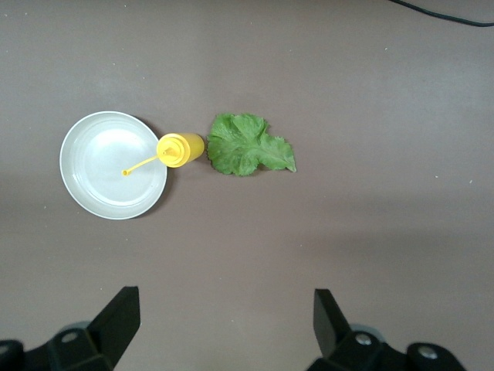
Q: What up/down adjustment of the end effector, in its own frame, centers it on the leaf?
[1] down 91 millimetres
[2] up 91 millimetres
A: 2
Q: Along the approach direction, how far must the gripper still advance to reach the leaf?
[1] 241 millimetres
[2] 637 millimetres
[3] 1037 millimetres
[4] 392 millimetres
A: 4
